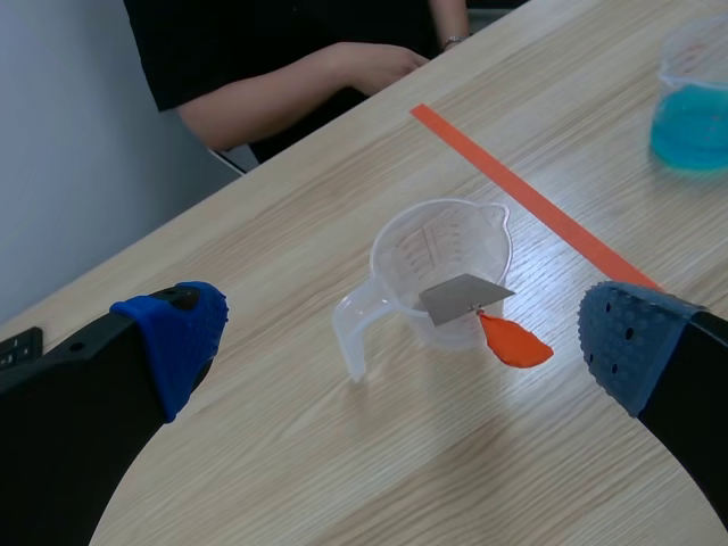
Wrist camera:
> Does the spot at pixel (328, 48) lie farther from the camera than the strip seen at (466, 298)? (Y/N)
Y
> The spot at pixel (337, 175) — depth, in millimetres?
~494 mm
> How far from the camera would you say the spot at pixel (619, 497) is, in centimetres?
~26.8 cm
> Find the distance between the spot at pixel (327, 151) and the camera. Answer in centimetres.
~52.1 cm
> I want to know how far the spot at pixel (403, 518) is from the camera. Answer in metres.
~0.295 m
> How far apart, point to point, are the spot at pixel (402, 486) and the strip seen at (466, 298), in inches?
~5.5 in
